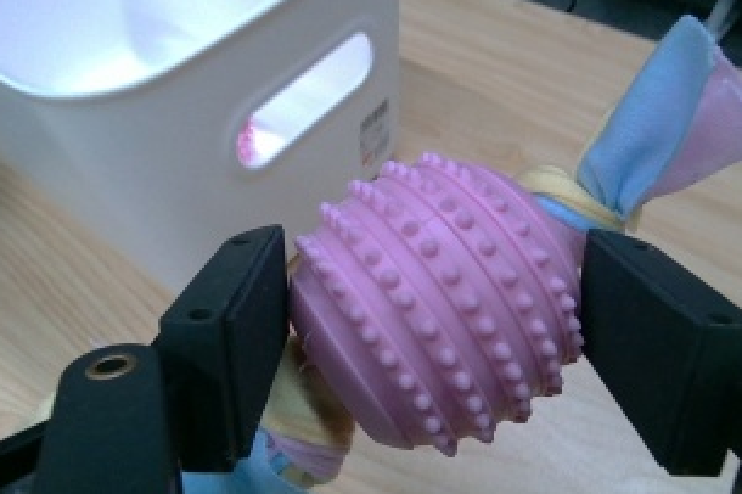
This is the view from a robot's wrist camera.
estimated width of the pink knobbed ball - 4.8 centimetres
the pink knobbed ball depth - 8.2 centimetres
